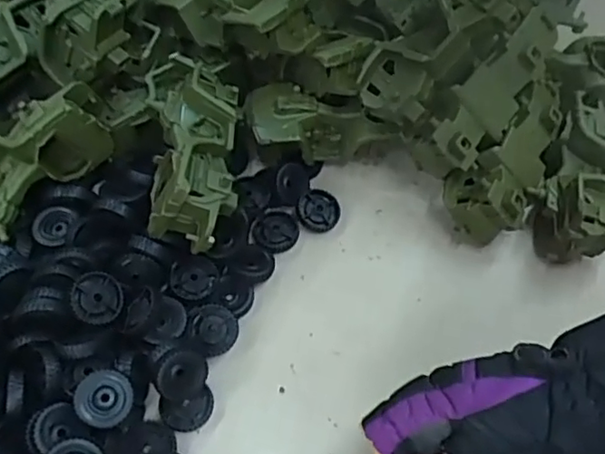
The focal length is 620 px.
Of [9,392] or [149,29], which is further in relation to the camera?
[149,29]

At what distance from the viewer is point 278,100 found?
0.62 metres

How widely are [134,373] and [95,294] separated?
7.3cm

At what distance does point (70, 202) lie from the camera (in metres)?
0.56

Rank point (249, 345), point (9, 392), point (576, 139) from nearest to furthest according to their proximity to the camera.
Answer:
point (9, 392), point (249, 345), point (576, 139)

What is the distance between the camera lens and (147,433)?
19.71 inches

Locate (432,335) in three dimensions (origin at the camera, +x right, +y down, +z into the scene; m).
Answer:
(0.120, 0.100, 0.569)

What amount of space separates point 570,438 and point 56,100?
48.6 cm

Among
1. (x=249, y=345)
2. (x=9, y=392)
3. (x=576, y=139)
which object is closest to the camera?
(x=9, y=392)

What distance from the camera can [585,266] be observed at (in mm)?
605

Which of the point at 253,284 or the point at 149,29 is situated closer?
the point at 253,284

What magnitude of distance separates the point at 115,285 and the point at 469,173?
34.2cm

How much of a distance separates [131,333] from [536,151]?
42.6 cm

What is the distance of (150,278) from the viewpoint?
0.56 meters

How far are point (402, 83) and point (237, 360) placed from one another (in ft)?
0.94

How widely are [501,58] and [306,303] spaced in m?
0.30

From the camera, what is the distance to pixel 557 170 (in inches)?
24.60

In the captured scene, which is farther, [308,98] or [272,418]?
[308,98]

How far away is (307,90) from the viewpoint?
0.64m

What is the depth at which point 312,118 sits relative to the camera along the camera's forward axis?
627mm

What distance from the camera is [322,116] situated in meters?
0.63

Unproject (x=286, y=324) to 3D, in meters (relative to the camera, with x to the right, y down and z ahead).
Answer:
(-0.015, 0.090, 0.566)

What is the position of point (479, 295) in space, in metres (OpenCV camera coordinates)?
(0.170, 0.066, 0.593)
